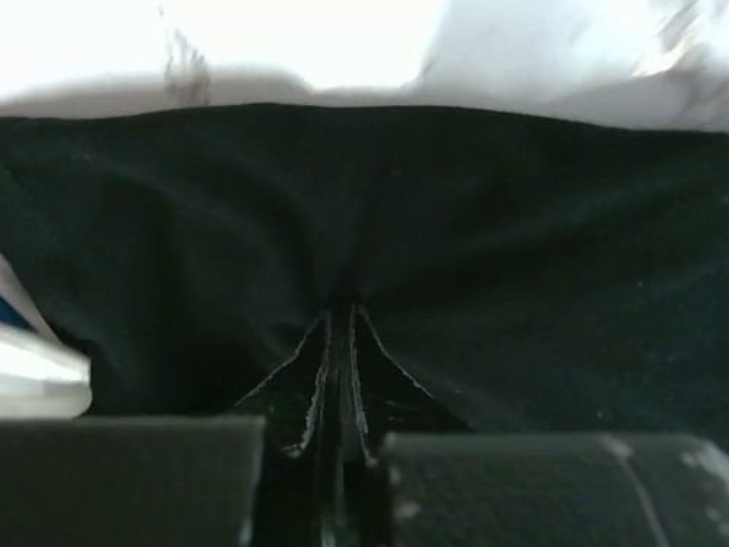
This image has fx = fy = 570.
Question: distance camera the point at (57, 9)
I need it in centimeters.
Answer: 11.4

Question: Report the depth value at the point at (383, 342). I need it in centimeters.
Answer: 13.8

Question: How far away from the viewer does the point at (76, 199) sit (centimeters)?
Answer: 13.8

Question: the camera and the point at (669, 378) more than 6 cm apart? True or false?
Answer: true

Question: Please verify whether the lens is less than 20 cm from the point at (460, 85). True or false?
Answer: true

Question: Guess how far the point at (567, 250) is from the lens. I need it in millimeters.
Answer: 120

